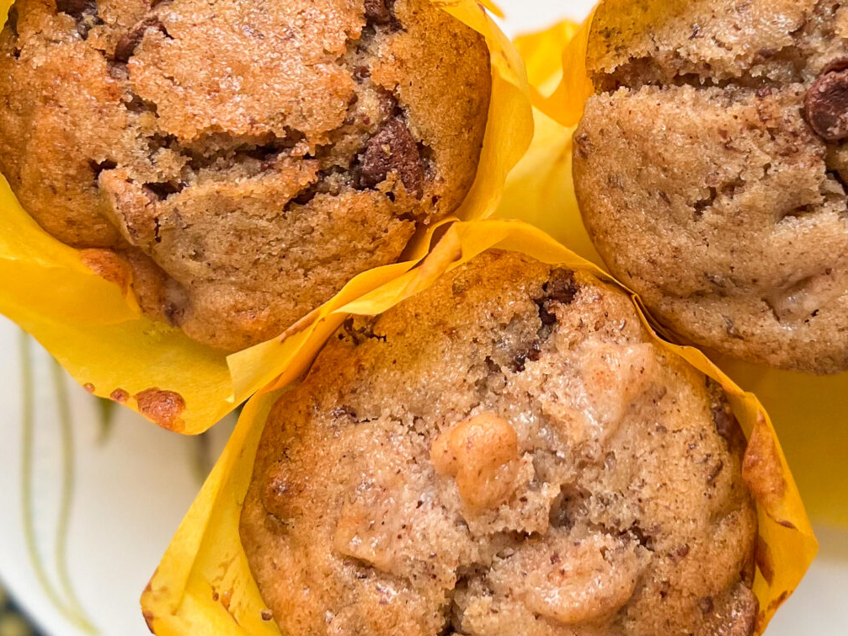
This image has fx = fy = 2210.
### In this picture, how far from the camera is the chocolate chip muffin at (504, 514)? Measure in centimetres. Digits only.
30.2

